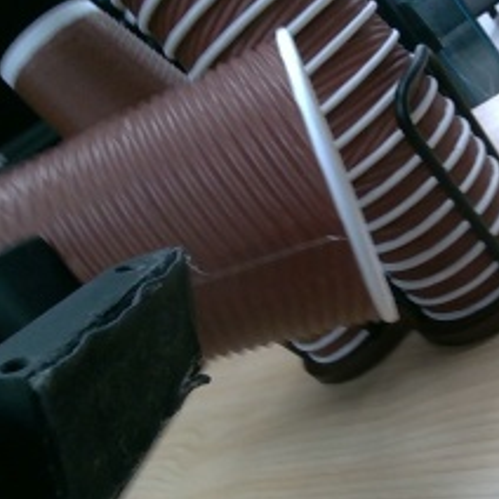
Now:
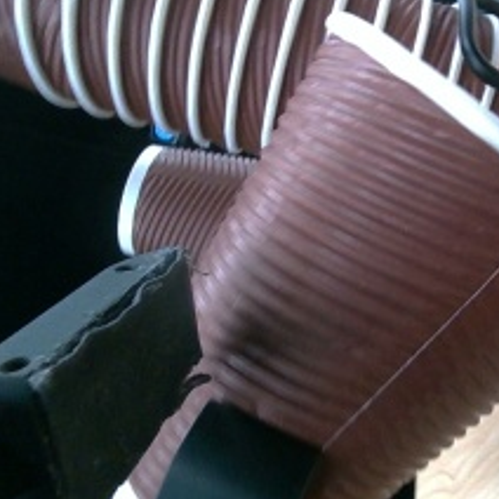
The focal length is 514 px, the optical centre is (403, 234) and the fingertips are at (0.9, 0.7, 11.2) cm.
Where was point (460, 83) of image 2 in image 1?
[378, 117]
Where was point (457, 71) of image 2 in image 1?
[382, 107]
